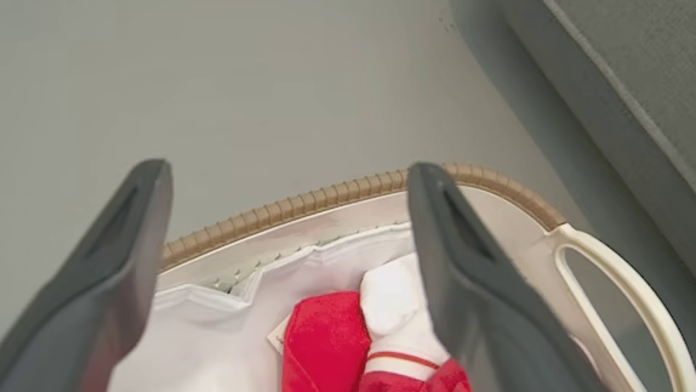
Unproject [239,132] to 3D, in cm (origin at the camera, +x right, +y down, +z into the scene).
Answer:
(-8.7, -5.0, 47.6)

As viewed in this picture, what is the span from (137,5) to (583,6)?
0.367 meters

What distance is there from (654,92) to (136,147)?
0.377 m

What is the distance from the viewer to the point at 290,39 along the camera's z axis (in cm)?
53.6

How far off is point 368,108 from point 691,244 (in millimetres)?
265

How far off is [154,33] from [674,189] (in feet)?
1.392

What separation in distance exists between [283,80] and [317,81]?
31mm

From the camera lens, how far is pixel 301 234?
328mm

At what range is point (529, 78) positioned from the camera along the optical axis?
0.604m

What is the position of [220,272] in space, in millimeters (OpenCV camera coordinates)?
(-66, 40, 308)

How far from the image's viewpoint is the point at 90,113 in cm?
44.2

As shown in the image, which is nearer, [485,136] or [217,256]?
[217,256]

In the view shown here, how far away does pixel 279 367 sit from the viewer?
0.344 meters

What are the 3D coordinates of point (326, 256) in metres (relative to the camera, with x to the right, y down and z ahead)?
(-0.012, 0.035, 0.346)

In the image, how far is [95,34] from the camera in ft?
1.560

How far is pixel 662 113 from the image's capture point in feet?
1.440

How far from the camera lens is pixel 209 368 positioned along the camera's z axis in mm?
329

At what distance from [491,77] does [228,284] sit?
378mm

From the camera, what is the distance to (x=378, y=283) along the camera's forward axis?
350 mm

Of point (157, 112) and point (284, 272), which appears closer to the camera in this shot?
point (284, 272)
